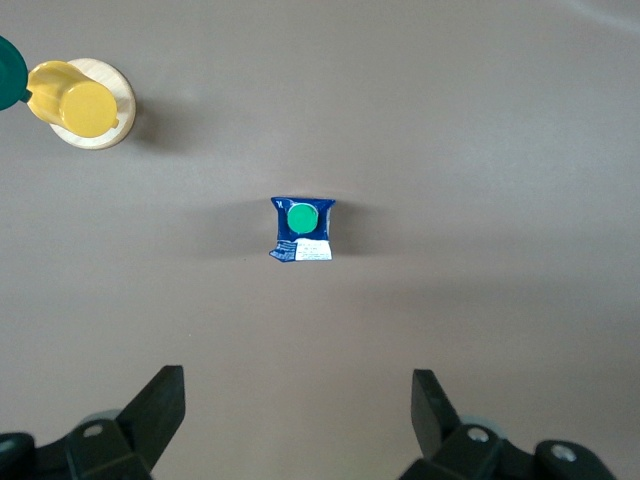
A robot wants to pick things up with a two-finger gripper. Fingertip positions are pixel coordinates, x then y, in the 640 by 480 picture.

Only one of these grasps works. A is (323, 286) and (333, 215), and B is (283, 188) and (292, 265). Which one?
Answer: B

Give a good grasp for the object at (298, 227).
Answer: [[270, 227], [337, 228]]

